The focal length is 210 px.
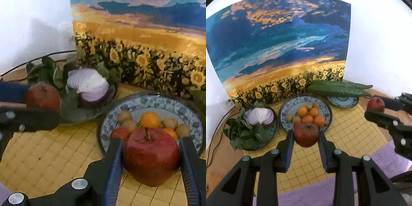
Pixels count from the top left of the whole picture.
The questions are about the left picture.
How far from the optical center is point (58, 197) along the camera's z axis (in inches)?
2.94

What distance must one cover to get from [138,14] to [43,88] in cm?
24.3

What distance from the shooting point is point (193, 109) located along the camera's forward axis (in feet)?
1.131

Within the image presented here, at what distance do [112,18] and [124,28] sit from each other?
0.102 feet

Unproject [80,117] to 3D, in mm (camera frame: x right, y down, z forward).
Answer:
(-40, 25, 376)

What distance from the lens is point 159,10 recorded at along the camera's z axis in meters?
0.316

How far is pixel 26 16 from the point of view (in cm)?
48.8

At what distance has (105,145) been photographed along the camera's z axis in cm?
32.6

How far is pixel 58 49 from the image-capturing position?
558mm

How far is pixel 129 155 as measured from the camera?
0.106 metres

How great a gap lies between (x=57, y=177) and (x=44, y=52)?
1.175ft

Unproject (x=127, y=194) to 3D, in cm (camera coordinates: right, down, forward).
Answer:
(2.9, 12.5, 27.4)

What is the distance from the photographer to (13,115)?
0.455 feet

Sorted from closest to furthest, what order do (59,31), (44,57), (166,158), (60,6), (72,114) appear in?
(166,158), (72,114), (44,57), (60,6), (59,31)

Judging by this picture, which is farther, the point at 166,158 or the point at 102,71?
the point at 102,71

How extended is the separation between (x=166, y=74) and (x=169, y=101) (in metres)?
0.052

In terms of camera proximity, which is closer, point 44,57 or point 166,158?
point 166,158
